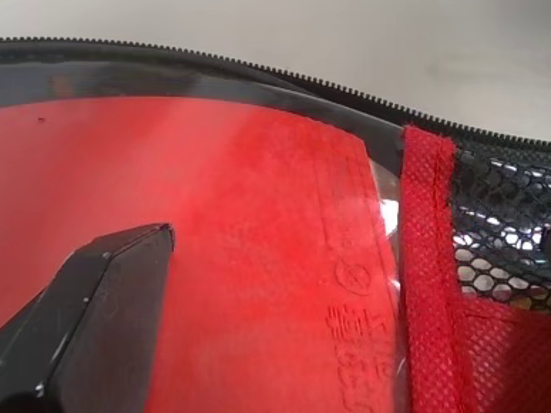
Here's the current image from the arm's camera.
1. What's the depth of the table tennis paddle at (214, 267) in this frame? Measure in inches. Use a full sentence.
The camera is separated from the table tennis paddle at (214, 267) by 4.3 inches.
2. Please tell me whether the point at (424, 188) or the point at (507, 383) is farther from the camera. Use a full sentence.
Of the point at (424, 188) and the point at (507, 383), the one with the larger depth is the point at (424, 188).
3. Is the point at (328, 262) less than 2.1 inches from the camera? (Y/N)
N
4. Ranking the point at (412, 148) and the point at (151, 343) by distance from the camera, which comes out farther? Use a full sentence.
Of the point at (412, 148) and the point at (151, 343), the camera is farther from the point at (412, 148).
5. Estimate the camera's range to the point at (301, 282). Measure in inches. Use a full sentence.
From where the picture was taken, the point at (301, 282) is about 4.2 inches away.
